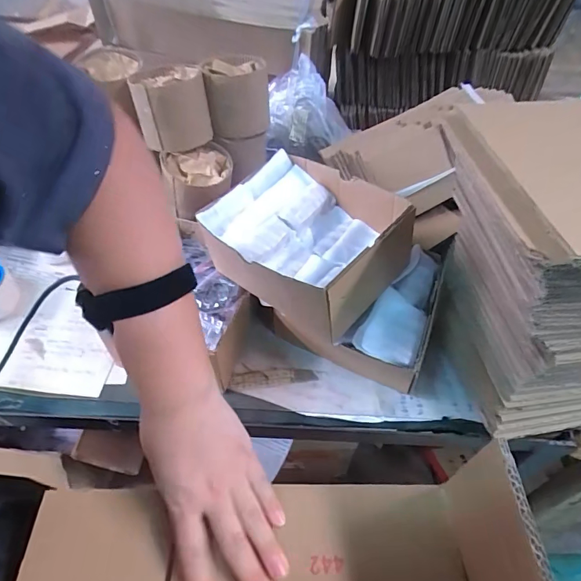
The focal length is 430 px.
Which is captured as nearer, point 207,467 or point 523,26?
point 207,467

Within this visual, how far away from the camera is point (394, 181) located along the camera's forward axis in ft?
2.10

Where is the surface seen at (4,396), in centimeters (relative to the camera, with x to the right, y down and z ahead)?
(-33.9, 12.5, 50.5)

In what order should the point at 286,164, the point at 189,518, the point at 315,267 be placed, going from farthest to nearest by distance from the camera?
the point at 286,164, the point at 315,267, the point at 189,518

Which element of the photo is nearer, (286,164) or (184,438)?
(184,438)

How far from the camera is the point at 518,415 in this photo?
0.46 m

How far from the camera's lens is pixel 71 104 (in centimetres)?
23.7

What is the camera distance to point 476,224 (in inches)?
18.55

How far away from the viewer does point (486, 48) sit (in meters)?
0.72

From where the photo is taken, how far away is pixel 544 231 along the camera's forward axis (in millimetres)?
317

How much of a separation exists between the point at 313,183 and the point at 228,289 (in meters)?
0.17

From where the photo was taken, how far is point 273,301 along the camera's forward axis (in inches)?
18.75

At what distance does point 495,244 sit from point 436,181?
0.17 m

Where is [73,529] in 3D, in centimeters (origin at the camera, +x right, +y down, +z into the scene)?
(-17.5, 19.2, 34.3)

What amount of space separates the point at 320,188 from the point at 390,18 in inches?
13.31

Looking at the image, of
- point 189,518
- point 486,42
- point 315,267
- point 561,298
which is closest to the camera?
point 189,518

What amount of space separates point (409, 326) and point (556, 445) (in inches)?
9.06

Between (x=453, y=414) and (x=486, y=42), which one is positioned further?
(x=486, y=42)

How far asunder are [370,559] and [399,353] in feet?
0.66

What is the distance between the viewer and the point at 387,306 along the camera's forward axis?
0.49m

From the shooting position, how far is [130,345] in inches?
11.72

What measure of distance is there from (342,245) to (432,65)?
1.463 ft

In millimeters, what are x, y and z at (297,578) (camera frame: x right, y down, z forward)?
(5, 215, 317)
